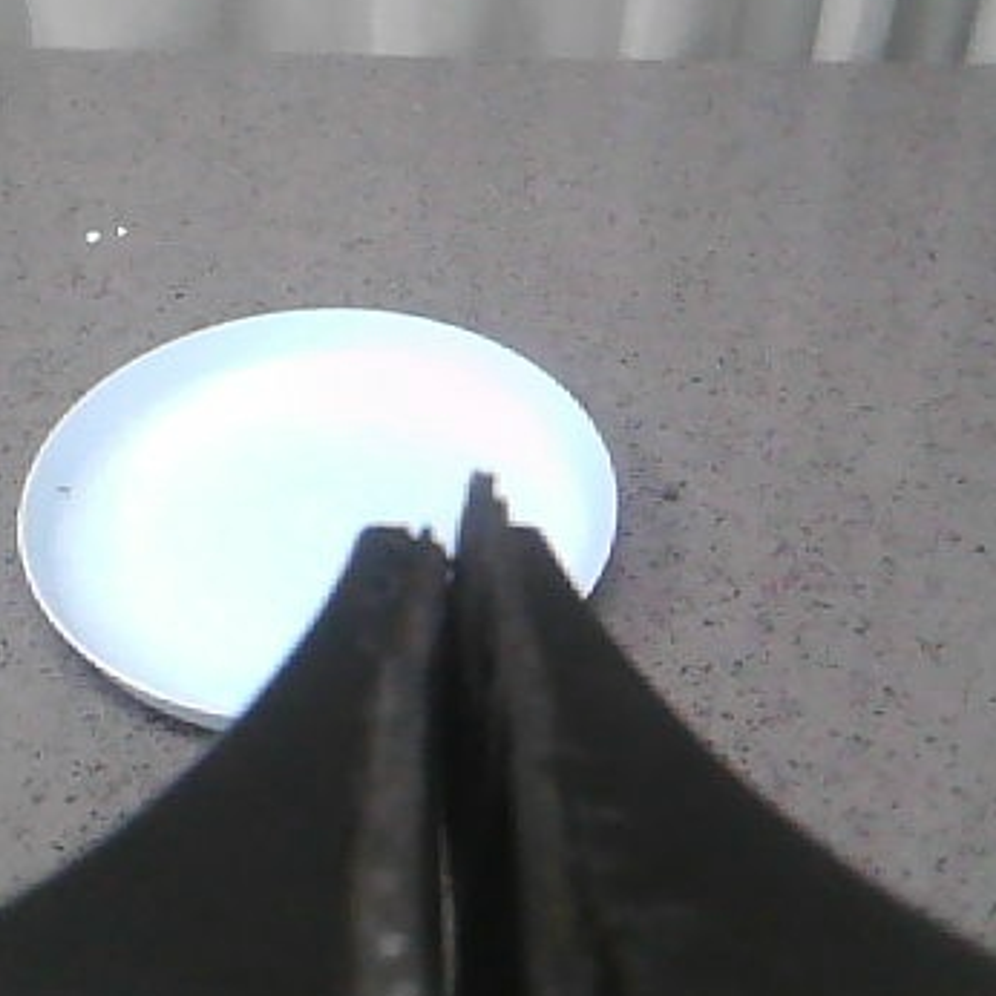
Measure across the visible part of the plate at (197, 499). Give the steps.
Actual size ≈ 18.2 cm
Opposite edges: (35, 590), (575, 397)
Size in the image = √((575 - 35)² + (590 - 397)²) = 573 px
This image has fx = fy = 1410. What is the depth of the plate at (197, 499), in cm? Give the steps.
Depth = focal length · actual size / size in the image = 1410 · 18.2 / 573 = 44.8 cm
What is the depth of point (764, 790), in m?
0.377
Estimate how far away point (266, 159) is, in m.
0.646
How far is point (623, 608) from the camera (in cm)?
42.8
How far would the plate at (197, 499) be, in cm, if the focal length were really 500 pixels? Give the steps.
Depth = focal length · actual size / size in the image = 500 · 18.2 / 573 = 15.9 cm
